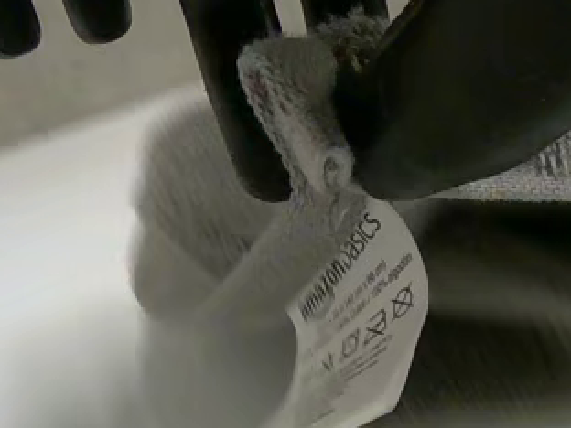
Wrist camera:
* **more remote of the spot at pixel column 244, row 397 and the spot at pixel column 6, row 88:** spot at pixel column 6, row 88
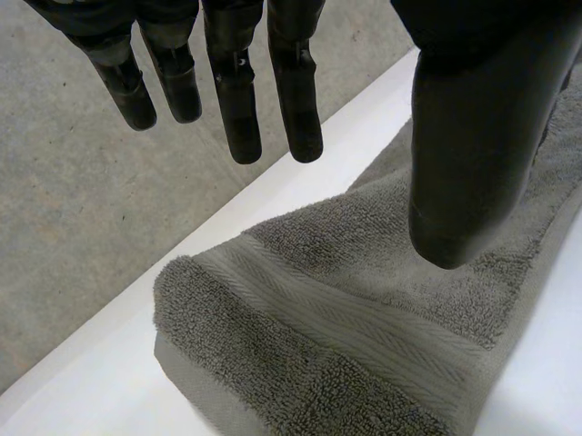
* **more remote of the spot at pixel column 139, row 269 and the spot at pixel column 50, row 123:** spot at pixel column 139, row 269
